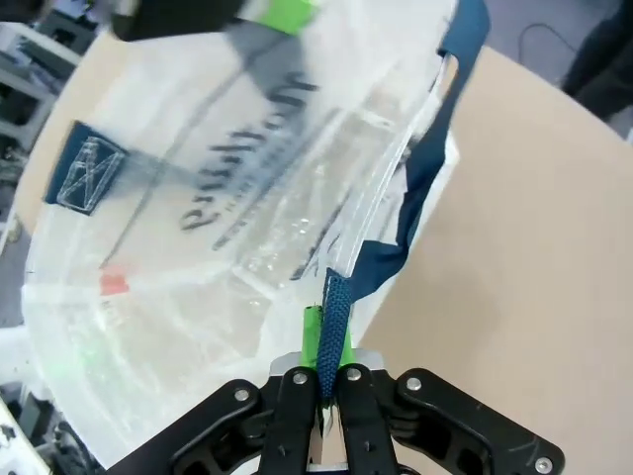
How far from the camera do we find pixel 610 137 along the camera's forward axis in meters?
0.315

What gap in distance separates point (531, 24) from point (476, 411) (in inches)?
70.11

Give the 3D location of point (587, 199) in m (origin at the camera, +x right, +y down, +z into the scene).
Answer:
(0.309, -0.052, 0.327)

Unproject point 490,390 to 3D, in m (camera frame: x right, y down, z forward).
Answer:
(0.186, 0.157, 0.335)

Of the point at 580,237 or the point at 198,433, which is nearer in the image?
the point at 198,433

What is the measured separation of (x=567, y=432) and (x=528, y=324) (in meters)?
0.152

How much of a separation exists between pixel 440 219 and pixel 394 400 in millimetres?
295

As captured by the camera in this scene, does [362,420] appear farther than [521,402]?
No

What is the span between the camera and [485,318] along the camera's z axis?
0.345 metres

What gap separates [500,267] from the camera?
13.62 inches

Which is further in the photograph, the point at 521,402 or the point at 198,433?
the point at 521,402

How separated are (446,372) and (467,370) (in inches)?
0.91

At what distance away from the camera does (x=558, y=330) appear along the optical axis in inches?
12.72

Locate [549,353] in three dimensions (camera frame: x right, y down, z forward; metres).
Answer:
(0.254, 0.119, 0.323)

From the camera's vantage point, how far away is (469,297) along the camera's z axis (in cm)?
35.2

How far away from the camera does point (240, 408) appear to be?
0.091 metres

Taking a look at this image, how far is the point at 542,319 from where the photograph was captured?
0.329 metres

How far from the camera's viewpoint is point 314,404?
9.2cm

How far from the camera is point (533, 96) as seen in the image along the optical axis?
348 mm

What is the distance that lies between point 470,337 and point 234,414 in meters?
0.321

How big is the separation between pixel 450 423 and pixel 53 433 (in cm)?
99.0
